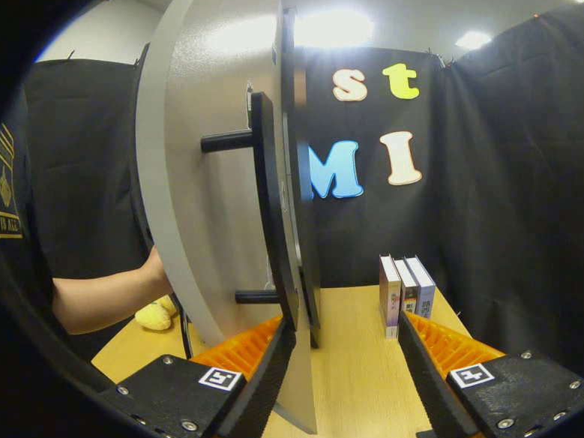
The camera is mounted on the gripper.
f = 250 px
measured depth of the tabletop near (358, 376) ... 43.6 centimetres.
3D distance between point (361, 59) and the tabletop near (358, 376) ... 157.3 centimetres.
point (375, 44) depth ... 102.4 centimetres.
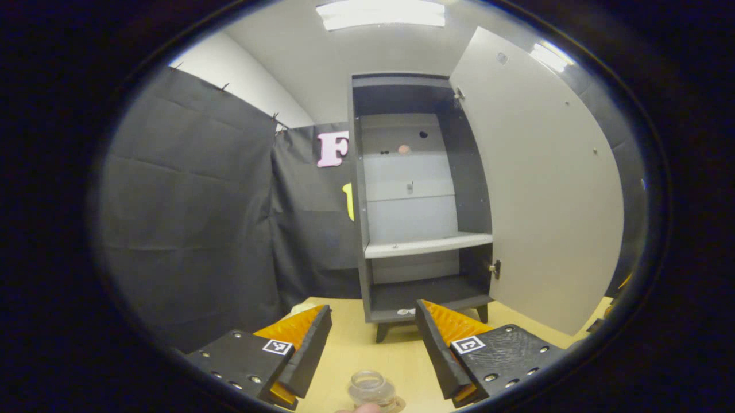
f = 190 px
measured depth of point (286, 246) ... 103.8 centimetres.
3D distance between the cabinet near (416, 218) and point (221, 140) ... 115.9 centimetres.
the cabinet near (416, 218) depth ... 70.0 centimetres.
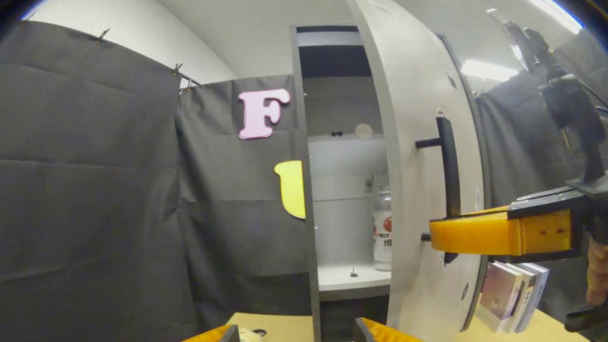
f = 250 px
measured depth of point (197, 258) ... 87.3 centimetres.
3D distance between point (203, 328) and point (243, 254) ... 49.3 centimetres.
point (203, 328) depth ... 80.9 centimetres.
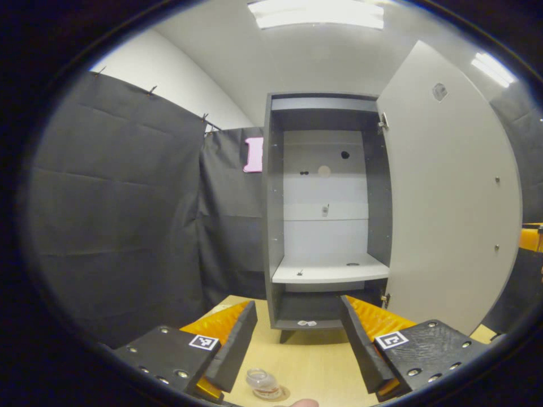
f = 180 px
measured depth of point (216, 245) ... 114.6 centimetres.
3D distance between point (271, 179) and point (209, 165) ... 87.7 centimetres.
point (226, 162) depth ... 125.6 centimetres.
